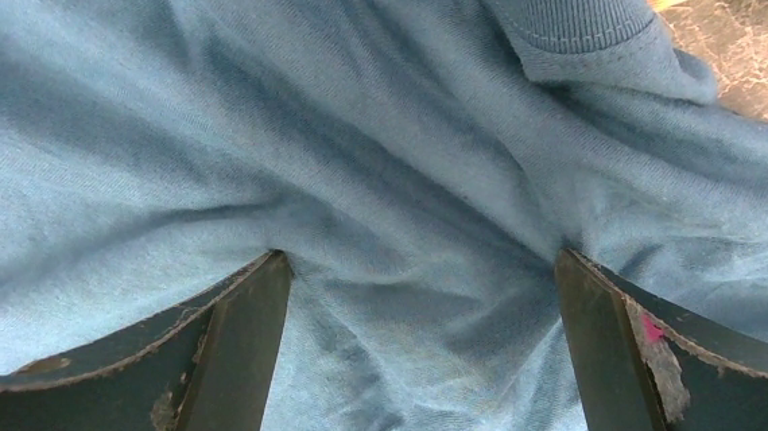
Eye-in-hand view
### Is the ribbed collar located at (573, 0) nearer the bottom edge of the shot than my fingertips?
no

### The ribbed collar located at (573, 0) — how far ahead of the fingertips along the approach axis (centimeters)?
1.8 centimeters

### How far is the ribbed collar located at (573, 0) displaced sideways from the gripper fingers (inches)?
1.2 inches to the right

